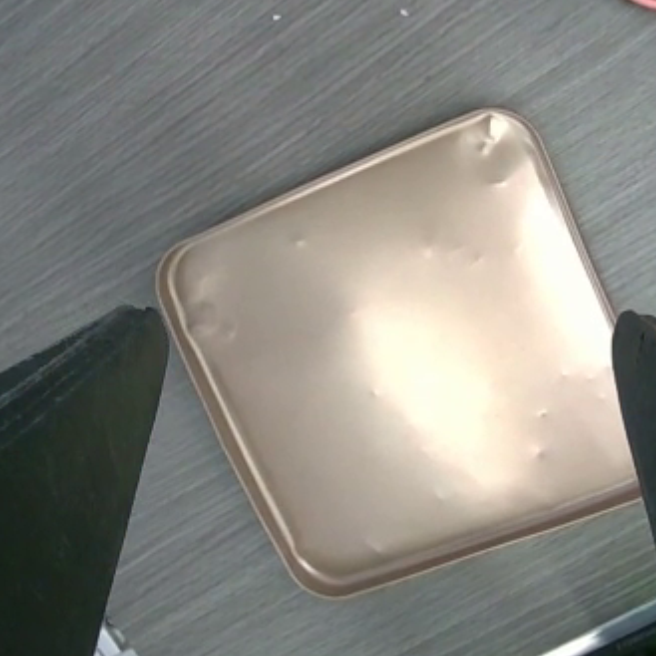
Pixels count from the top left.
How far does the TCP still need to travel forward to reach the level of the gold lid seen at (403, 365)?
approximately 98 millimetres
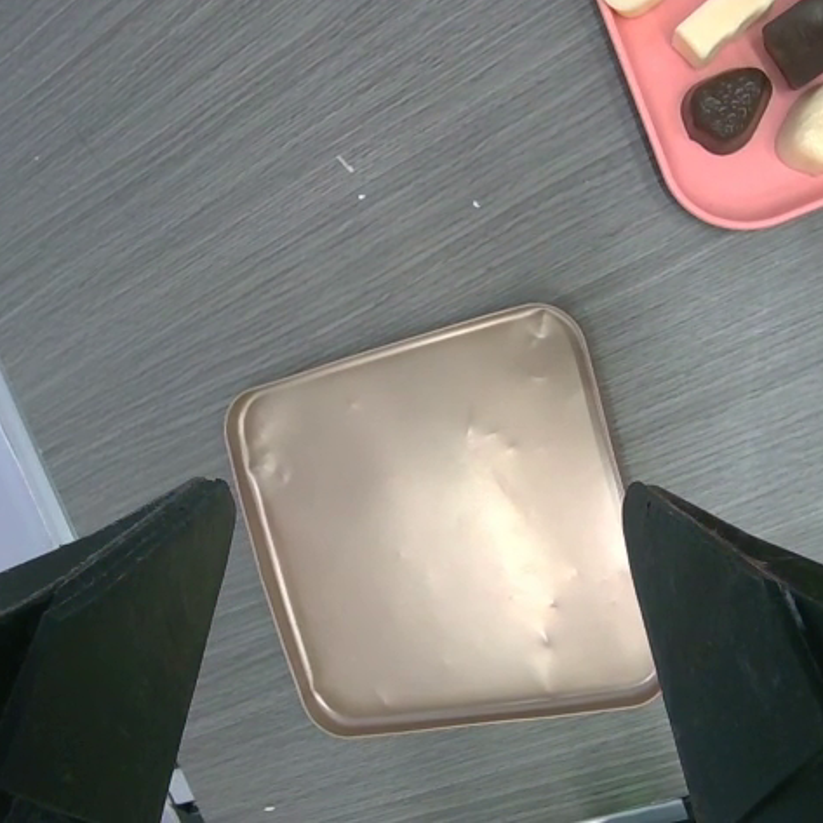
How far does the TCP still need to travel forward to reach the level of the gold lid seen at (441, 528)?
approximately 85 millimetres
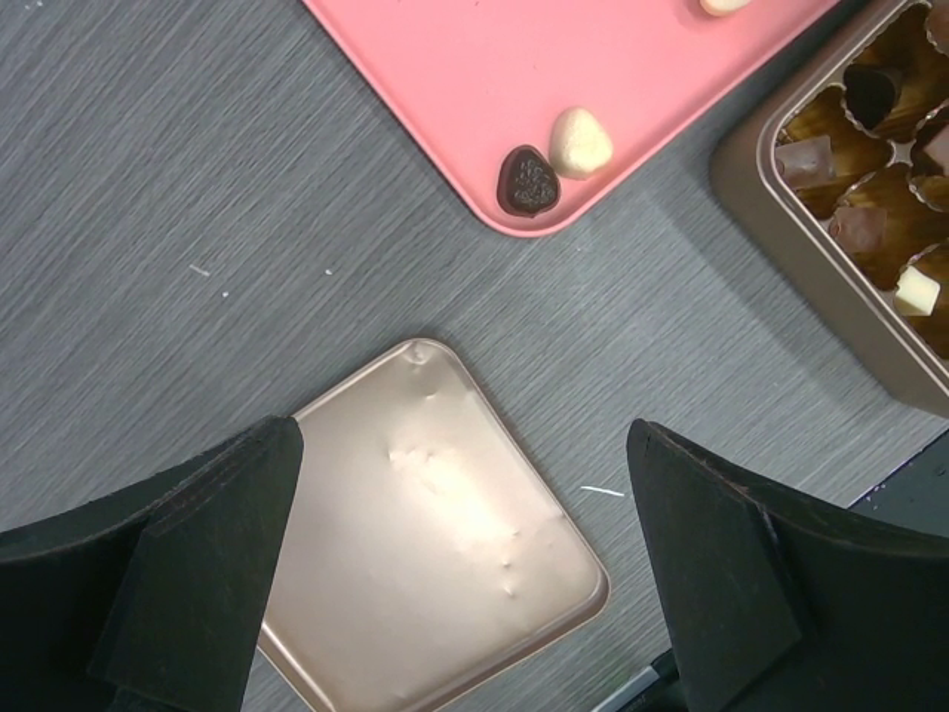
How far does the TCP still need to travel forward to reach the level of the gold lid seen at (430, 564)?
approximately 39 millimetres
